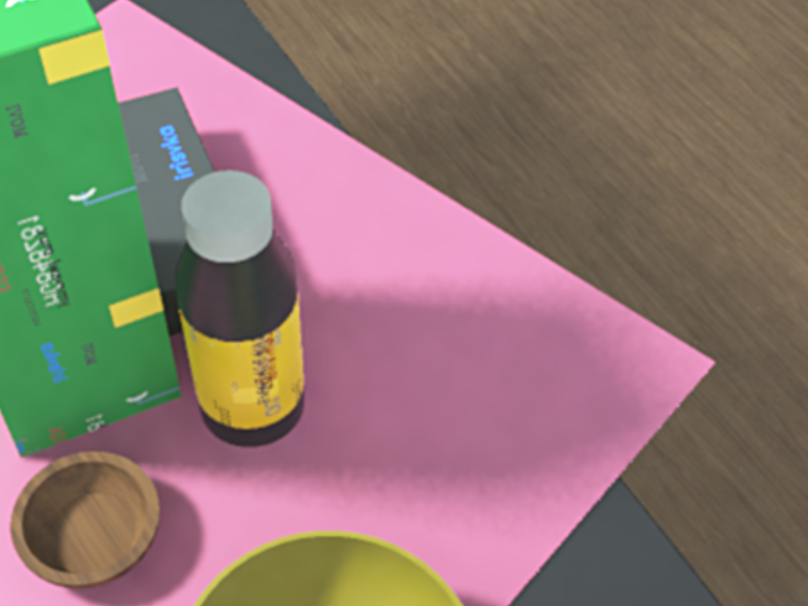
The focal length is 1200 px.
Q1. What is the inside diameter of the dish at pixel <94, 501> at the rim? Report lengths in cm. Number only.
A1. 4.7

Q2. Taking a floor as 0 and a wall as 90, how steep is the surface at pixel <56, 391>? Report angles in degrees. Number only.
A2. 90

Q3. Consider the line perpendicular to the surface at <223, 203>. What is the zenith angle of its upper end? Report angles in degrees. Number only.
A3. 0

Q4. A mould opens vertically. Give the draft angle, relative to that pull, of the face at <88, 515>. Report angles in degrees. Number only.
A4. 90

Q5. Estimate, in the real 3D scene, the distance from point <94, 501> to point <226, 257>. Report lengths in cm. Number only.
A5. 12.9

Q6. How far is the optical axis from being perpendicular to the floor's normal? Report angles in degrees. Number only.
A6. 52

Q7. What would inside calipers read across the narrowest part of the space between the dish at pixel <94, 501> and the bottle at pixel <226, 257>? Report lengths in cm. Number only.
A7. 3.5

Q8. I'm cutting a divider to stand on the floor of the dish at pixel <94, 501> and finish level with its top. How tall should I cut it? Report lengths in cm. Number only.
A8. 1.4

